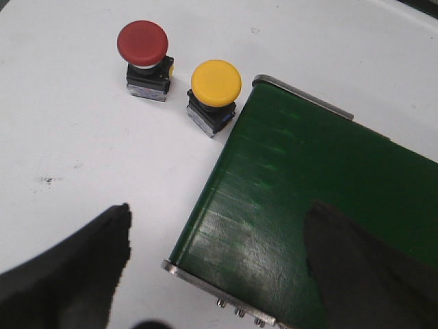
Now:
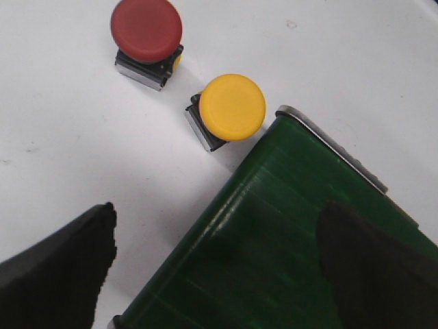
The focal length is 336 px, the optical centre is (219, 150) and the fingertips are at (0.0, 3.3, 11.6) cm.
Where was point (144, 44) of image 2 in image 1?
[142, 53]
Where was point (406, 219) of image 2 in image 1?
[377, 136]
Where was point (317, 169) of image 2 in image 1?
[293, 113]
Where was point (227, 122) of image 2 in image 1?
[213, 92]
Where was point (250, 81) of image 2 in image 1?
[224, 61]
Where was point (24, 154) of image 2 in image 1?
[73, 170]
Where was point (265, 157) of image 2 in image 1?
[249, 113]
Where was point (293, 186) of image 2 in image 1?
[276, 128]
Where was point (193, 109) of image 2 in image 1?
[191, 101]
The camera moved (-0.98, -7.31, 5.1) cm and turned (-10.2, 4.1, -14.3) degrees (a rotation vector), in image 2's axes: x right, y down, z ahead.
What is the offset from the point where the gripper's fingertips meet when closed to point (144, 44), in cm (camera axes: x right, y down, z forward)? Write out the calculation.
Match in image 1: (142, 53)
Lens distortion: small
Without the rotation = (142, 53) rotated by (10.2, -4.1, 14.3) degrees = (146, -39)
Parallax in y = -39 - 44 = -83 px
Pixels from centre = -39 - 150 = -189 px
Depth = (focal length × move down - pixels from centre × move ahead) / parallax = (336 × (-7.31) - (-189) × 5.1) / (-83) = (-2456.16 - (-963.9)) / (-83) = -1492.26 / (-83) = 18.0 cm
Right of the camera = (x - centre x) × depth / focal length = (144 - 219) × 18.0 / 336 = -4.0 cm
Down from the camera = (y - centre y) × depth / focal length = (44 - 150) × 18.0 / 336 = -5.7 cm
From the fingertips = (right, down, depth) - fingertips = (-4.0, -5.7, 18.0) - (0.0, 3.3, 11.6) = (-4.0, -9.0, 6.4) cm
Between the fingers? no
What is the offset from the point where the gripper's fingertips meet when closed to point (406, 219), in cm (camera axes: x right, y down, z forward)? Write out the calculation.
Match in image 1: (377, 136)
Lens distortion: small
Without the rotation = (377, 136) rotated by (10.2, -4.1, 14.3) degrees = (356, 113)
Parallax in y = 113 - 219 = -106 px
Pixels from centre = 113 - 150 = -37 px
Depth = (focal length × move down - pixels from centre × move ahead) / parallax = (336 × (-7.31) - (-37) × 5.1) / (-106) = (-2456.16 - (-188.7)) / (-106) = -2267.46 / (-106) = 21.4 cm
Right of the camera = (x - centre x) × depth / focal length = (406 - 219) × 21.4 / 336 = 11.9 cm
Down from the camera = (y - centre y) × depth / focal length = (219 - 150) × 21.4 / 336 = 4.4 cm
From the fingertips = (right, down, depth) - fingertips = (11.9, 4.4, 21.4) - (0.0, 3.3, 11.6) = (11.9, 1.1, 9.8) cm
Between the fingers? no
